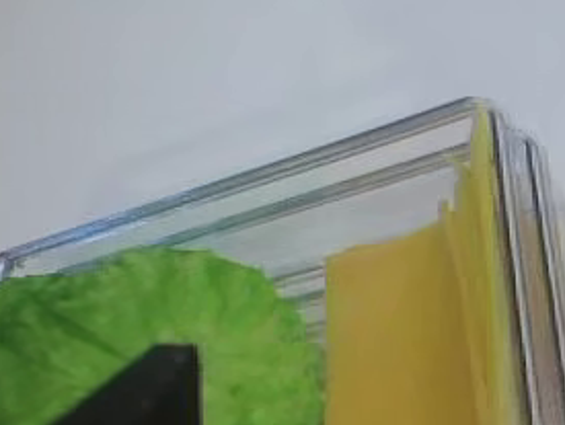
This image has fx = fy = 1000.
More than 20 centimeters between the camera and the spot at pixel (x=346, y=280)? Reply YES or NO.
YES

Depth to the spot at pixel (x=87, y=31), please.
Relative to the camera, the spot at pixel (x=87, y=31) sits at a depth of 49.0 centimeters.

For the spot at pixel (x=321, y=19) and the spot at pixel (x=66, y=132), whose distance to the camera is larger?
Checking the spot at pixel (x=321, y=19) against the spot at pixel (x=66, y=132), the farther from the camera turns out to be the spot at pixel (x=66, y=132).

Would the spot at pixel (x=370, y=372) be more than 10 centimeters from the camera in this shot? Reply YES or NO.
YES

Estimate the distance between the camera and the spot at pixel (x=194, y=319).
The spot at pixel (x=194, y=319) is at a depth of 34.2 centimeters.

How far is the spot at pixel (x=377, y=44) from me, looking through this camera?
The spot at pixel (x=377, y=44) sits 38.2 centimeters from the camera.

